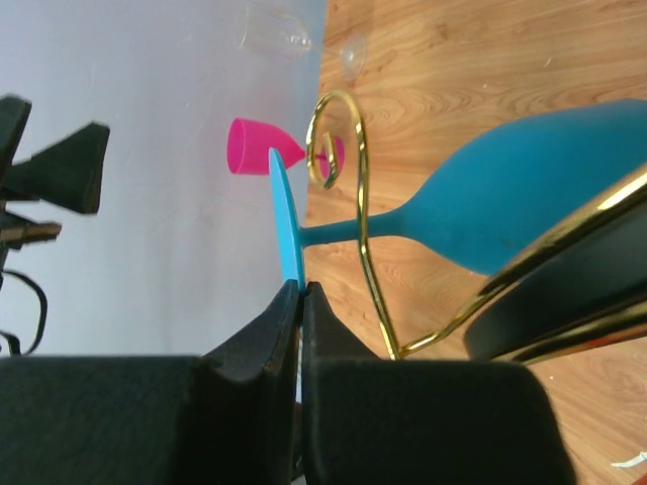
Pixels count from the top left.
[INFO] the spot at pixel (158,31) depth (from camera): 24.1 inches.
[INFO] real distance the spot at pixel (462,275) to the spot at pixel (197,308): 19.9 inches.
[INFO] the spot at pixel (197,308) z-depth: 29.2 inches.
[INFO] farther item, the spot at pixel (471,249) vs the spot at pixel (355,74): The spot at pixel (355,74).
